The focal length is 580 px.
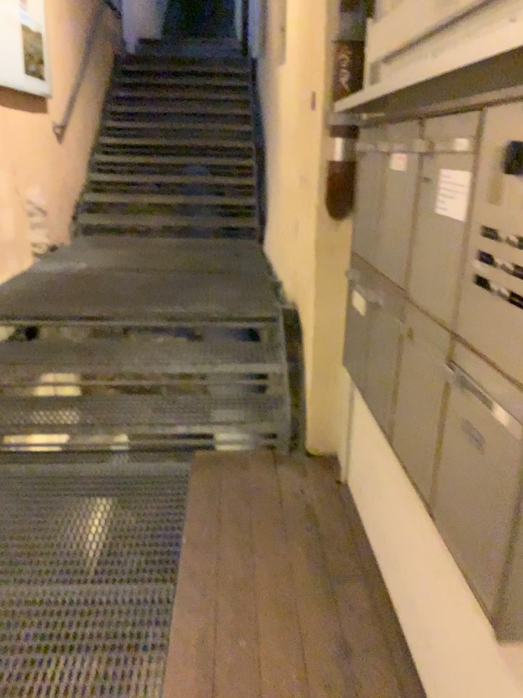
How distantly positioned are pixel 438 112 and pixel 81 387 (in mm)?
2040

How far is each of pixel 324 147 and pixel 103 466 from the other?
5.13 ft

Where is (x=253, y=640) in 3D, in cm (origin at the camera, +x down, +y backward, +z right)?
(82, -161, -2)

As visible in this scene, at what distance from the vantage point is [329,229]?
2.21 meters

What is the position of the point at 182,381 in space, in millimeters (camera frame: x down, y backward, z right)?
(188, -2725, -364)

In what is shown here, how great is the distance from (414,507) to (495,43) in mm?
1064

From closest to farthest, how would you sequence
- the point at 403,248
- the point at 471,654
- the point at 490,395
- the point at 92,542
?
the point at 490,395 → the point at 471,654 → the point at 403,248 → the point at 92,542

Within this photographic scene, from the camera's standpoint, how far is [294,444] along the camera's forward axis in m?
2.64

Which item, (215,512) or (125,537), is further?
(215,512)

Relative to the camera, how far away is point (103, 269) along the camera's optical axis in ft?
12.7

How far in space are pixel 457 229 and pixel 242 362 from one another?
1.86 meters

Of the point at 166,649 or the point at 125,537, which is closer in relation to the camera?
the point at 166,649

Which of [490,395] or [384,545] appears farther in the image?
[384,545]

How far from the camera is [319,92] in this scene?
219cm

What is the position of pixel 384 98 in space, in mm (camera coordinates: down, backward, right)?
(-620, -1488, 315)

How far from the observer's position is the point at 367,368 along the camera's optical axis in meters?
1.74

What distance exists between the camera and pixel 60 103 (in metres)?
4.57

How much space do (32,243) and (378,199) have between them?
3168mm

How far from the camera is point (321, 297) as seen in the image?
7.78 feet

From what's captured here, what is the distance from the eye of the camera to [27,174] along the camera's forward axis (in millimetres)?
4020

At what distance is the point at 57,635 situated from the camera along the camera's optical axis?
1.62 meters

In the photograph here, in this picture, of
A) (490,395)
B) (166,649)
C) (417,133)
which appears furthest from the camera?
(166,649)

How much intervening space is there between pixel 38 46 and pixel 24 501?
329cm
